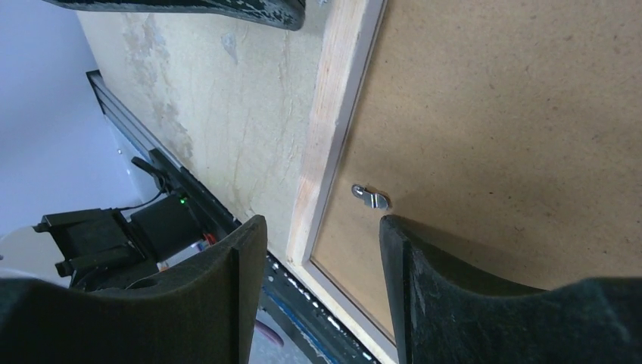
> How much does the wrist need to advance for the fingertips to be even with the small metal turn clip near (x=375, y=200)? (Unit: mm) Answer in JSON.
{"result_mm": 5}
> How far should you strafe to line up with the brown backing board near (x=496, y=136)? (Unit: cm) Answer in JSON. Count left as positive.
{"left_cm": -5.2}
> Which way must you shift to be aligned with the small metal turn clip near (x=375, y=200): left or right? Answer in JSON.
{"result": "right"}
